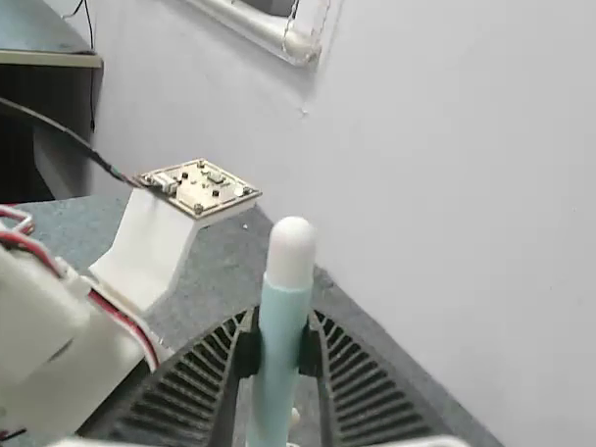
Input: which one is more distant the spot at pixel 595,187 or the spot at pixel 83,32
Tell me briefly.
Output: The spot at pixel 83,32 is further.
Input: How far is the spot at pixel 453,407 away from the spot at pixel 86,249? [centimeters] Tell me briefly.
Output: Estimated: 47.7 centimetres.
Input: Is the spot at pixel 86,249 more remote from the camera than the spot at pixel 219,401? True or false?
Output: true
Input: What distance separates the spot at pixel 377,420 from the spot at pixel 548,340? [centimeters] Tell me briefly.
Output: 43.1 centimetres
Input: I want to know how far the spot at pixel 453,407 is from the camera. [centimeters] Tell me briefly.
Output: Approximately 50.2 centimetres.
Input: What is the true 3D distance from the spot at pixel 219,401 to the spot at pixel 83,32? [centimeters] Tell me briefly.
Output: 137.0 centimetres
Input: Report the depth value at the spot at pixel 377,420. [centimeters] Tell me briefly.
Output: The spot at pixel 377,420 sits about 8.3 centimetres away.
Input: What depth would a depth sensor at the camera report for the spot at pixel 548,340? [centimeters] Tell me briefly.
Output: Around 43.6 centimetres.
